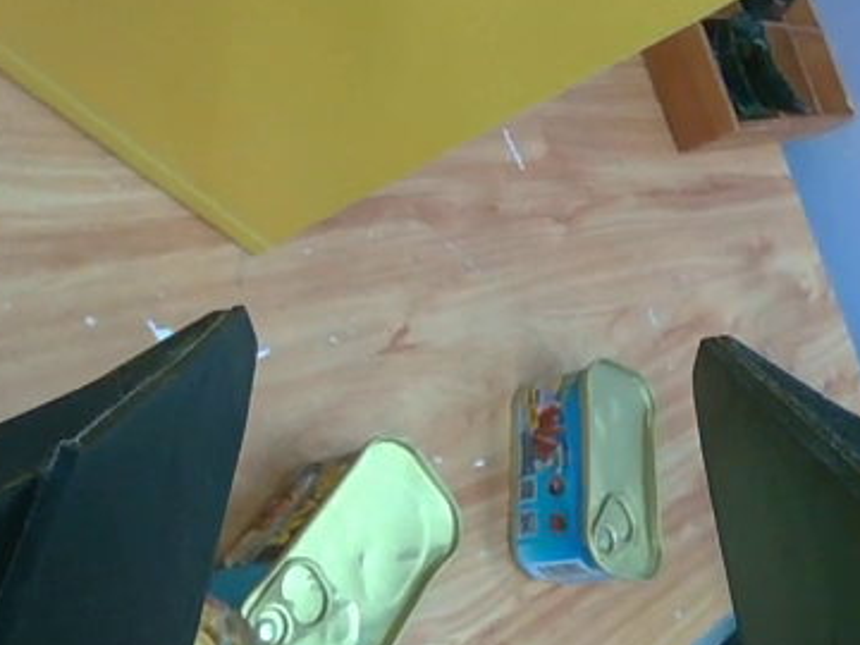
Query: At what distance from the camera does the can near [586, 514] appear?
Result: 412 mm
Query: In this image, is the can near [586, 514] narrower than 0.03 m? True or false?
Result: false
